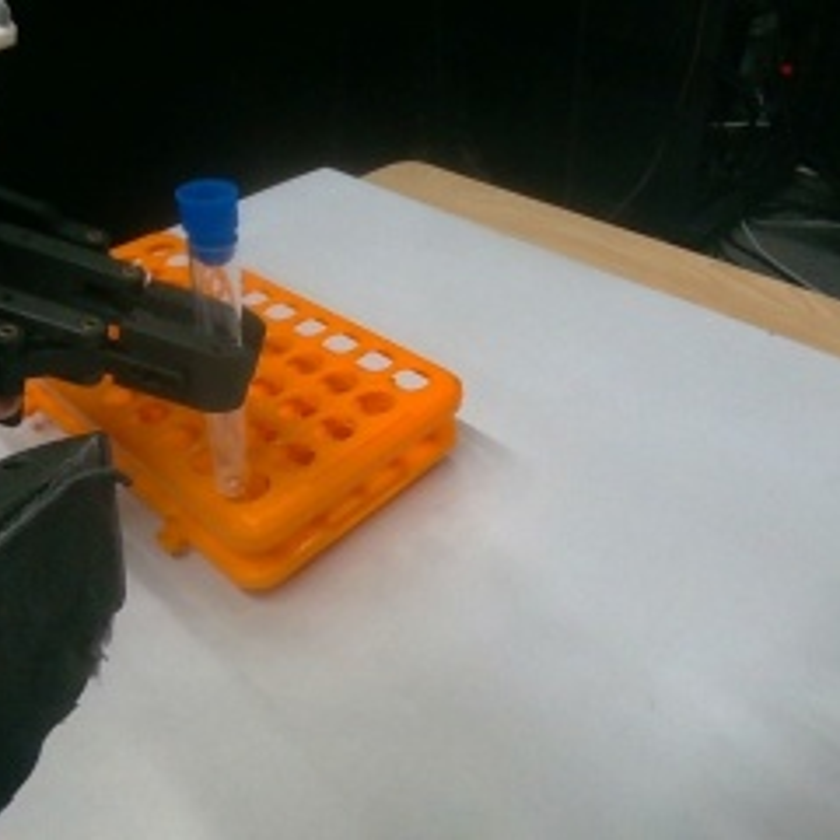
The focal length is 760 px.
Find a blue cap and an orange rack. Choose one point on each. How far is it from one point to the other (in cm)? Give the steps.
Blue cap: pixel (208, 194), depth ≈ 21.1 cm
Orange rack: pixel (355, 400), depth ≈ 32.3 cm
Offset in the image plane ≈ 6.4 cm
Depth offset = 32.3 - 21.1 = 11.2 cm
Distance = √(offset in the image plane² + depth offset²) = √(6.4² + 11.2²) = 12.9 cm
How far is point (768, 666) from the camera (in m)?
0.269
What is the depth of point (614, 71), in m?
1.448
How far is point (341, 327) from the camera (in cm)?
36.7
